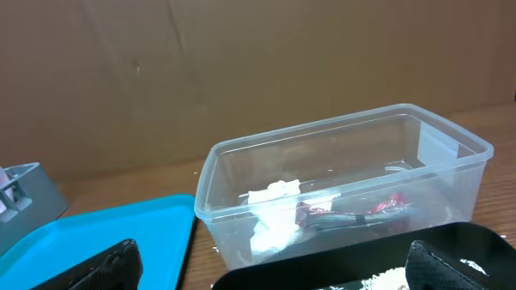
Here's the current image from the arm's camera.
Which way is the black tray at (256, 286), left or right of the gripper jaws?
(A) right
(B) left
B
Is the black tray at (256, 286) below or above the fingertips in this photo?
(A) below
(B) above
A
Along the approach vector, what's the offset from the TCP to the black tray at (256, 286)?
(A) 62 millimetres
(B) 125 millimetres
B
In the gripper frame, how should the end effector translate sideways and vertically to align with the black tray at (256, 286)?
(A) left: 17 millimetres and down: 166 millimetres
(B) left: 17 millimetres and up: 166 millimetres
A
